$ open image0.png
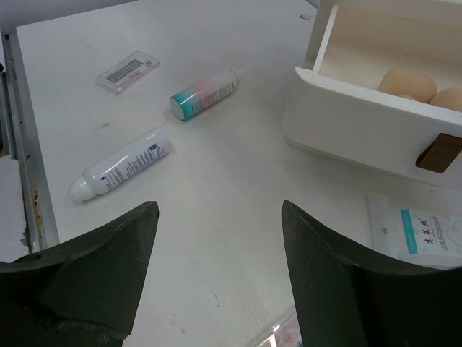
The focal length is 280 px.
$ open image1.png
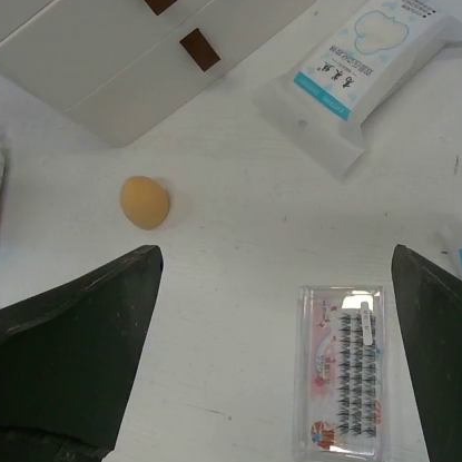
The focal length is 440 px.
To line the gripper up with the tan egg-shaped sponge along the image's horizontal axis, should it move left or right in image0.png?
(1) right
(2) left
1
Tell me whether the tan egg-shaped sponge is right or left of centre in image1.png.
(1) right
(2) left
2
